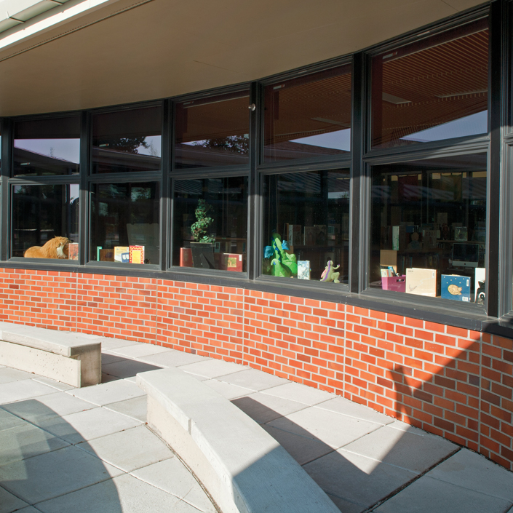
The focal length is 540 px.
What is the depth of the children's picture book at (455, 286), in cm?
388.5
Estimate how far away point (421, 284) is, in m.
4.14
